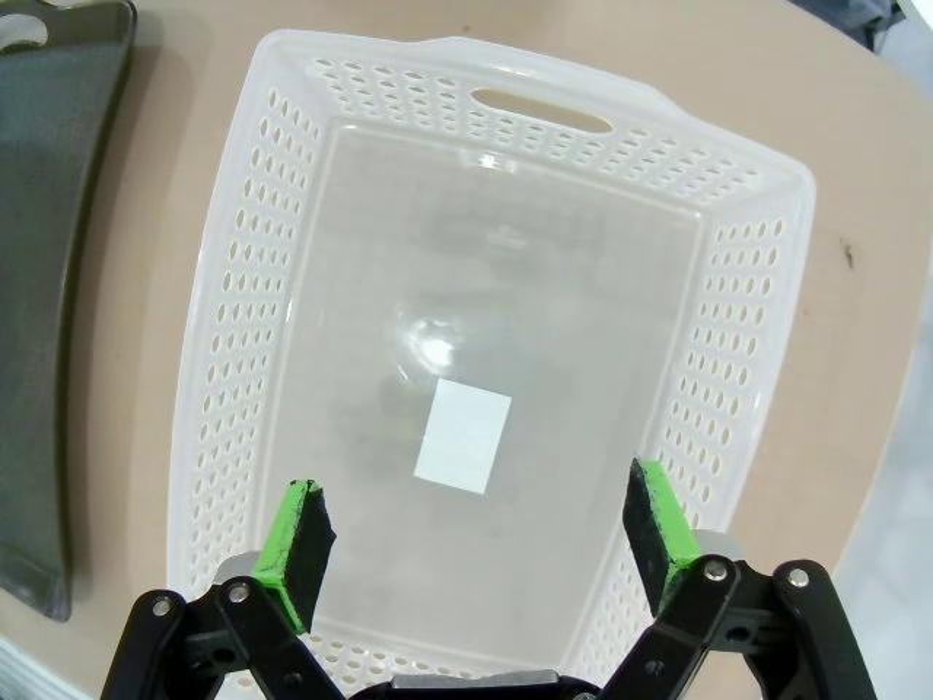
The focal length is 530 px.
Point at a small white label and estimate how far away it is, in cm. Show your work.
Position in the image: (464, 439)
Edge pixels: (449, 485), (475, 388)
Apparent span = √((475 − 449)² + (485 − 388)²) = 100 px
Physical span ≈ 5.1 cm
Depth = focal length × physical span / apparent span = 530 × 5.1 / 100 = 27.0 cm
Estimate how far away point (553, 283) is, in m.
0.24
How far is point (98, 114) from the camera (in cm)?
22.8
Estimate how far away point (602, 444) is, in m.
0.26
